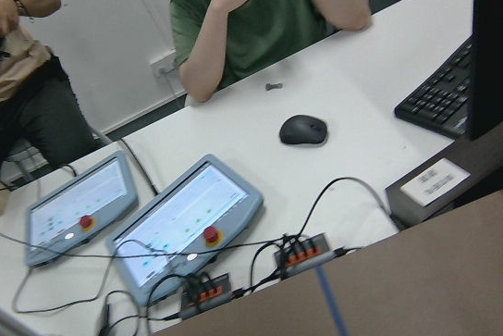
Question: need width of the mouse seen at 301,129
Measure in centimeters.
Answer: 6.1

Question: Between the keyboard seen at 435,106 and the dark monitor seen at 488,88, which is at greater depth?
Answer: keyboard

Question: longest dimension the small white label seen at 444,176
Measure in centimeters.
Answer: 8.2

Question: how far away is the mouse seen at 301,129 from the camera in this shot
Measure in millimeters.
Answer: 886

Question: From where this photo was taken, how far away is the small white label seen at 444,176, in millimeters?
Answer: 625

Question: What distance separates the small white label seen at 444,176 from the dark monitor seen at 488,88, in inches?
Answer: 6.2

